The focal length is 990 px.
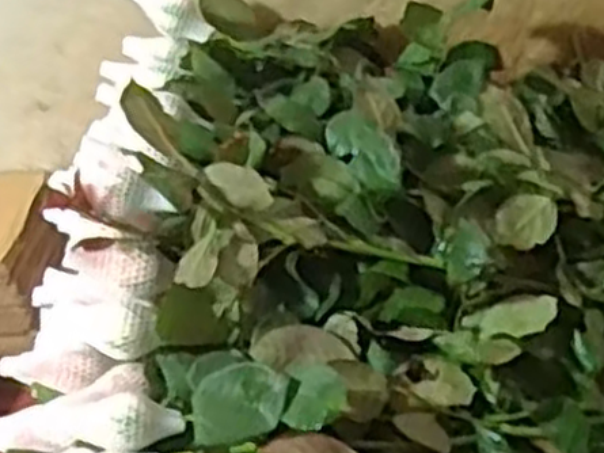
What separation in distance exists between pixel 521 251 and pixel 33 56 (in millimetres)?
517

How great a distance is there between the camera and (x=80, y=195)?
59.9cm

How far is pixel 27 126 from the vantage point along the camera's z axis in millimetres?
998

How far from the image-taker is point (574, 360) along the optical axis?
615 millimetres

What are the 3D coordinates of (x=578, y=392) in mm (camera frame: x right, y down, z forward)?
(161, 97, 605)

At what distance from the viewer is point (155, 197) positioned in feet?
1.967

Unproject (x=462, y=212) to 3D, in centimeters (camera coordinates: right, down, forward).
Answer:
(10.0, -1.0, 63.7)

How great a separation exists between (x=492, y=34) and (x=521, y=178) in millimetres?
229

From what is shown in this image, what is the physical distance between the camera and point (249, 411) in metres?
0.541

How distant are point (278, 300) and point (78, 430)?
0.143m

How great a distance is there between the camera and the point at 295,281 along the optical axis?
61.8cm

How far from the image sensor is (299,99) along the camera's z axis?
2.342 feet

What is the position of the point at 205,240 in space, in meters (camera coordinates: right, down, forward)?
(-0.059, 0.008, 0.599)

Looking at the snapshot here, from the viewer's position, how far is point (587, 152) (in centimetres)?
71.0

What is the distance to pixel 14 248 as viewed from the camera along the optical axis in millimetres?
936
